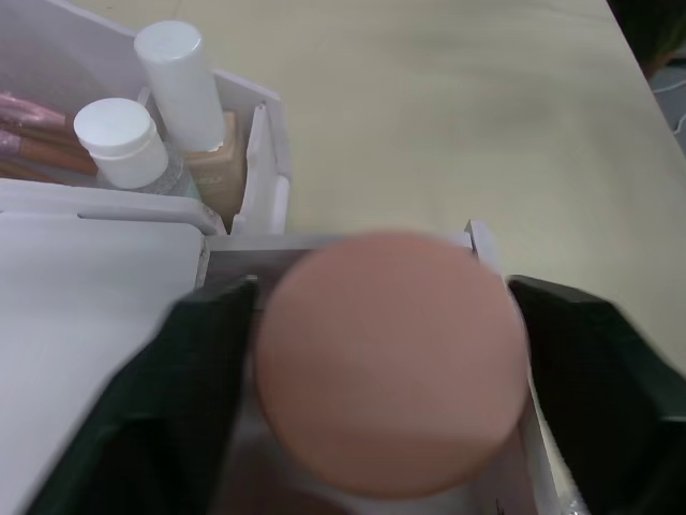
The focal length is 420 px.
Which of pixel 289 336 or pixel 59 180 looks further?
pixel 59 180

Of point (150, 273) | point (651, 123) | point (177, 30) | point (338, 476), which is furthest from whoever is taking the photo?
point (651, 123)

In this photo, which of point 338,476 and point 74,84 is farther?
point 74,84

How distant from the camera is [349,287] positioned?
8.3cm

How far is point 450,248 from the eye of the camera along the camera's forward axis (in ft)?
0.29

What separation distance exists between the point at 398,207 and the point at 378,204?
12mm

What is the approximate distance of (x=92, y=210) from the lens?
0.344ft

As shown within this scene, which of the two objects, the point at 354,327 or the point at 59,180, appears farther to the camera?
the point at 59,180

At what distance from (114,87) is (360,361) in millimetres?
187

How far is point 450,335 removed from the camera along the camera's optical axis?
0.261 feet

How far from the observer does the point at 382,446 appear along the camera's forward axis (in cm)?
7.1

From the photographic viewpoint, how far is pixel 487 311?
82mm

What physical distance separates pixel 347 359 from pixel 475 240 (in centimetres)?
5.3

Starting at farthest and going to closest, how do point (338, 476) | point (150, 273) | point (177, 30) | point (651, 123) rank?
point (651, 123), point (177, 30), point (150, 273), point (338, 476)

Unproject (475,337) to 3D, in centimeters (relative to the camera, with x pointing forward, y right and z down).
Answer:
(8.0, 2.5, 1.6)

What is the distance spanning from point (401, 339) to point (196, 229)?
0.06m

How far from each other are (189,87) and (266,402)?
13.0 centimetres

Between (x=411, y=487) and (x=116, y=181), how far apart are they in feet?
0.42

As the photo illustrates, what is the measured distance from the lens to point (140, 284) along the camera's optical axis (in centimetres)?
10.0

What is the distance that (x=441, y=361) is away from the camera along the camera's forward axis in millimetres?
77

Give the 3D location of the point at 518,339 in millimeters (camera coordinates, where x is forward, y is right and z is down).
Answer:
(80, 33, 16)

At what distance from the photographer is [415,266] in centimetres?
8.5

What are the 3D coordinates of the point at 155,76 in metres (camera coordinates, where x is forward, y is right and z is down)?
(0.152, -0.068, -0.064)
